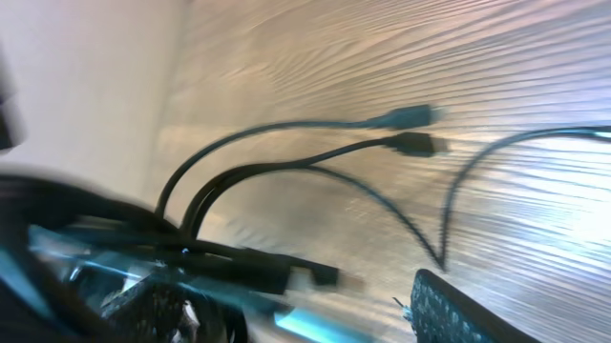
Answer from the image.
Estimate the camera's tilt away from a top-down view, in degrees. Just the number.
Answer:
46
